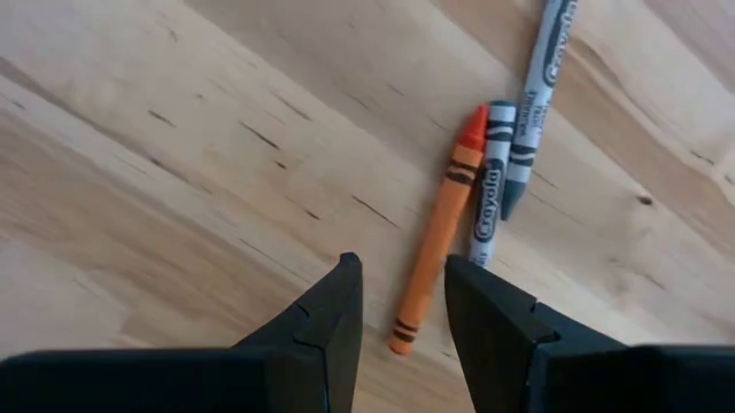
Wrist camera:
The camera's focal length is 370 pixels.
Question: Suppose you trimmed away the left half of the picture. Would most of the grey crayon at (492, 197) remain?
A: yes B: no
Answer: A

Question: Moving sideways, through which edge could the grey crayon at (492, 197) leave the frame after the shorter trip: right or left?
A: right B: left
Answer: A

